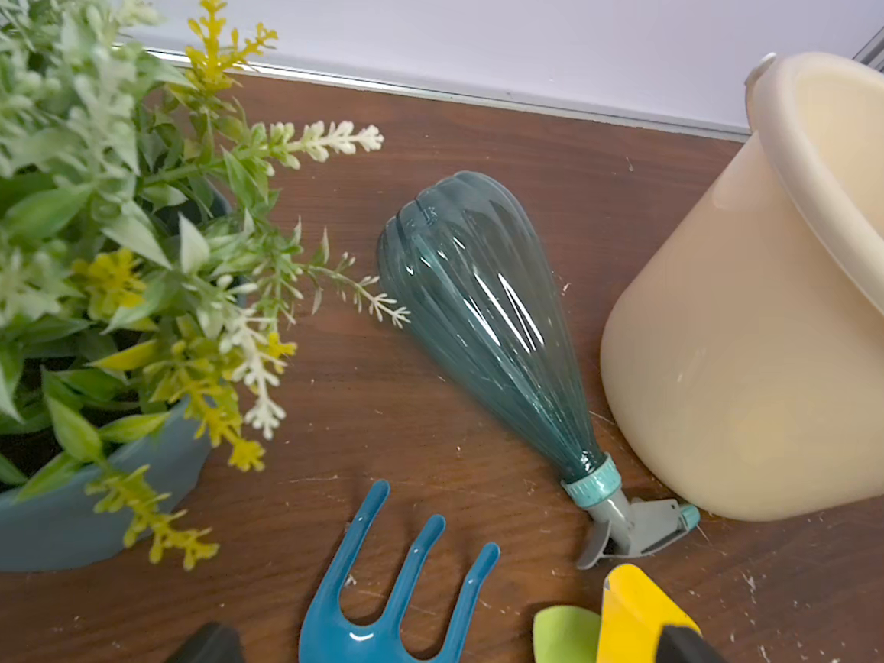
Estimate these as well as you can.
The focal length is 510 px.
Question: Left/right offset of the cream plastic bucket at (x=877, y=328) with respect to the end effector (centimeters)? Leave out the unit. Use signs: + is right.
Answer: +15.9

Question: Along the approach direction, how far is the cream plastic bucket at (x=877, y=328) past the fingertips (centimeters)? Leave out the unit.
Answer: 10.6

